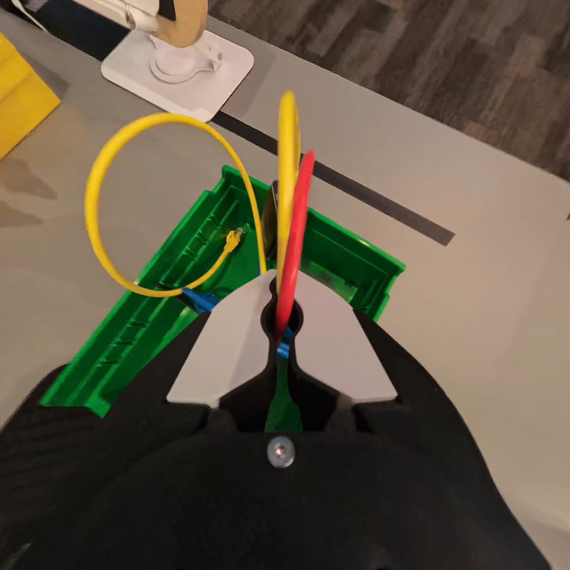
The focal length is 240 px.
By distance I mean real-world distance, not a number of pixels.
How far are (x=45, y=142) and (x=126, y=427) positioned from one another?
543 mm

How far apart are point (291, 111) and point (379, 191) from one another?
11.56 inches

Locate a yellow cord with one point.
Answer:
(288, 154)

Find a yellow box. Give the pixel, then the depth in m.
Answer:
[18, 92], 0.347 m

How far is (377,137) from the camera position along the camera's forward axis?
14.54 inches

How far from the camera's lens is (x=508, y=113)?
118.7 cm

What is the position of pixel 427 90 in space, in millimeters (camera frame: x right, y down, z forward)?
(733, -1000, 1231)

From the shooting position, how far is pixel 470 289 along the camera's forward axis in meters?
0.320

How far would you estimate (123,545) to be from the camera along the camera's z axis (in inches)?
1.53

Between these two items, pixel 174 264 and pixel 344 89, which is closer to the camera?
pixel 174 264

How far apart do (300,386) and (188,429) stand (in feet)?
0.102

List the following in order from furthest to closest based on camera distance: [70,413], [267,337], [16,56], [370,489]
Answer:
[16,56], [70,413], [267,337], [370,489]

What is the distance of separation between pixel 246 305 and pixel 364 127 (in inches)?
15.69

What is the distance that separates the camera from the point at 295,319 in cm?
10.0

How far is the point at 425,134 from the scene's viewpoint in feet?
1.206

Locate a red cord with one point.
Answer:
[296, 231]

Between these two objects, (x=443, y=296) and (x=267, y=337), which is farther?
(x=443, y=296)

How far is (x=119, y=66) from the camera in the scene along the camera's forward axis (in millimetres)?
404

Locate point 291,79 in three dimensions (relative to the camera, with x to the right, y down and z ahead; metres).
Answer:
(0.010, -0.340, 0.395)

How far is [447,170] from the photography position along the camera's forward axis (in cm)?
35.5
